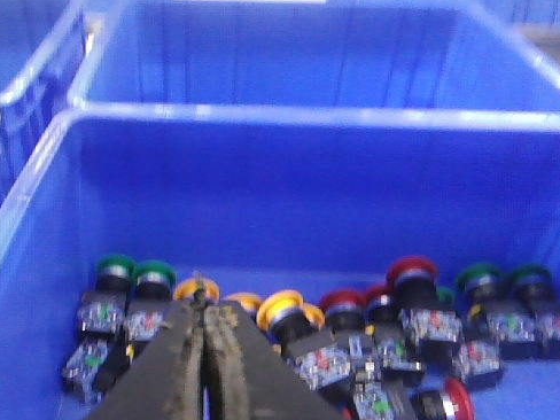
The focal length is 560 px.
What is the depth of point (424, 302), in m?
0.417
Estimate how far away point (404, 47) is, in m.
0.708
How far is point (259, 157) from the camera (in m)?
0.439
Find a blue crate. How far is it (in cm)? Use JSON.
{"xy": [428, 55], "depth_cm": 71.0}
